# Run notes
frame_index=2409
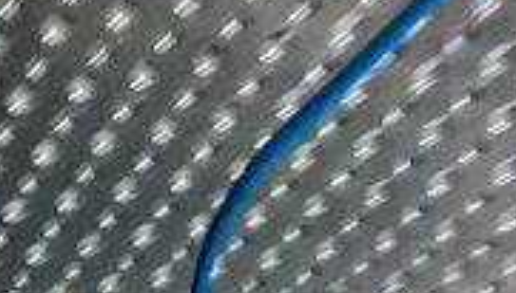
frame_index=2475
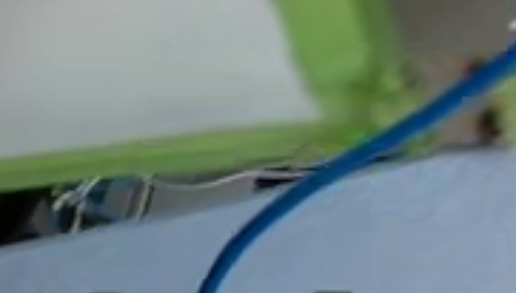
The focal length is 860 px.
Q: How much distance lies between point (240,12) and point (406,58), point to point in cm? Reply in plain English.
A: Estimated: 7 cm.
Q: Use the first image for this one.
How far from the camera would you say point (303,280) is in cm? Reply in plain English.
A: I'd say 30 cm.
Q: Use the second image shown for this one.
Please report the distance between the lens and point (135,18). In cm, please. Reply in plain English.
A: Close to 38 cm.
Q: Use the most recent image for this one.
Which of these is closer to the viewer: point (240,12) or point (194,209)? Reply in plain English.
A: Pretty sure it's point (240,12).
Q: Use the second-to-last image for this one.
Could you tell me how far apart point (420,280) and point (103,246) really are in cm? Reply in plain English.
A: About 11 cm, straight-line.
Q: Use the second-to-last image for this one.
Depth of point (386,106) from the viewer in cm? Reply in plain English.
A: I'd say 26 cm.
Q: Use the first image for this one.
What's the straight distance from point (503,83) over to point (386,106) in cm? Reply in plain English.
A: It comes to 3 cm.
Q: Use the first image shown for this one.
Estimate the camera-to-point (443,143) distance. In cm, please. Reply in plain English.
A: I'd say 27 cm.
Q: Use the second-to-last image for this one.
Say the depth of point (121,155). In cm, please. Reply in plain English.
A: The depth is 27 cm.
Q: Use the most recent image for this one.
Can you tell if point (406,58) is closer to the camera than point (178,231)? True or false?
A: True.
